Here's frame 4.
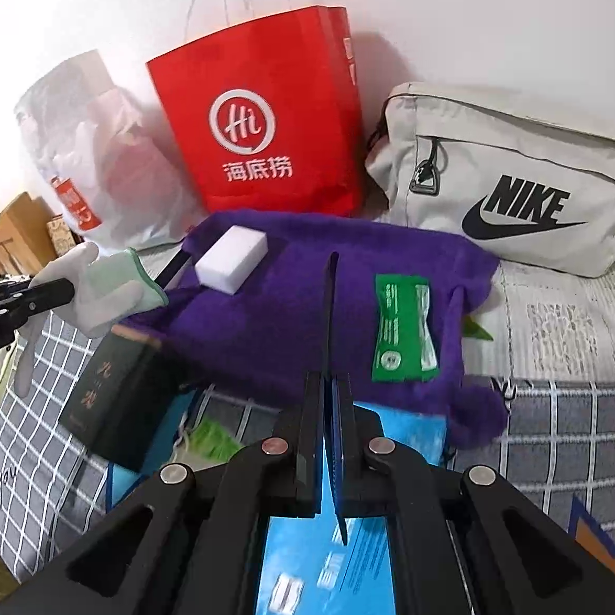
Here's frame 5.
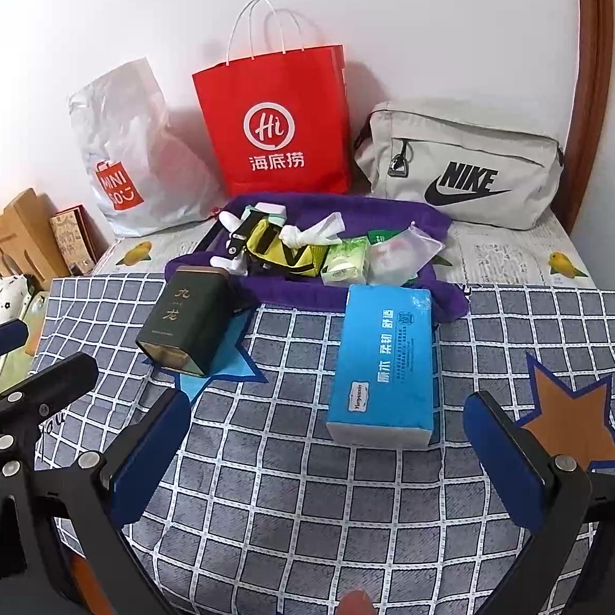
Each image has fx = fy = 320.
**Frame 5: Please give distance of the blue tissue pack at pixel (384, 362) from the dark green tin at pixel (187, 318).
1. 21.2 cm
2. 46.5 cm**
1

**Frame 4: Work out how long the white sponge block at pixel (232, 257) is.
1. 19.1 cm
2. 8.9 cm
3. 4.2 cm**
2

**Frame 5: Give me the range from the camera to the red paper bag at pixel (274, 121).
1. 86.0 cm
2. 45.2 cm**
2

